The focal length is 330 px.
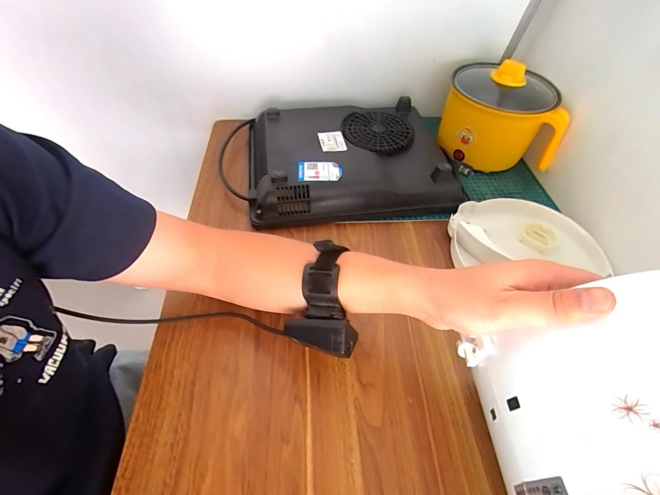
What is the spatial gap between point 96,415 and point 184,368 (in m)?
0.090

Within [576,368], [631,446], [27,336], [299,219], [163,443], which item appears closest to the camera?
[631,446]

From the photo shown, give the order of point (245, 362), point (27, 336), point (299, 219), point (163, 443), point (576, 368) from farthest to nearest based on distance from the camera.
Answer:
point (299, 219), point (245, 362), point (163, 443), point (27, 336), point (576, 368)

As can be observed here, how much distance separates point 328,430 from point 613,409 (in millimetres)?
236

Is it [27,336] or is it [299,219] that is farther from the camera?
[299,219]

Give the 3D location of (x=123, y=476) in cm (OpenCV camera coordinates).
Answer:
(-18.7, 20.7, 29.8)

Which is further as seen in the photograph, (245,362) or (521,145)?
(521,145)

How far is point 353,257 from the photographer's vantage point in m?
0.319

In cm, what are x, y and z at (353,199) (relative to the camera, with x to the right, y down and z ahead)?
(3.7, -7.5, 51.2)

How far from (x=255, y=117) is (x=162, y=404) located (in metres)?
0.532

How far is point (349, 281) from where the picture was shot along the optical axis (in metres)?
0.312

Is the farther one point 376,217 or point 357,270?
point 376,217

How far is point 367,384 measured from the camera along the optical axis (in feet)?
1.186

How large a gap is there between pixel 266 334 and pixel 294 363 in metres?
0.048

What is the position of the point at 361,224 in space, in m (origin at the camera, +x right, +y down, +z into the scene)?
(0.049, -0.037, 0.515)

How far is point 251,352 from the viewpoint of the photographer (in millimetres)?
375

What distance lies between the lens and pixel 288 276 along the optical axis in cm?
33.3

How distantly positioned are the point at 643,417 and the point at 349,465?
0.769ft

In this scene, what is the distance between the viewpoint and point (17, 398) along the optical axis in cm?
23.6

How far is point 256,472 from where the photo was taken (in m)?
0.305

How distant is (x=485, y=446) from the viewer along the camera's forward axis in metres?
0.331

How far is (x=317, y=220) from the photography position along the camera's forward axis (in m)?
0.508

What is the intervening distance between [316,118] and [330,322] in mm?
421
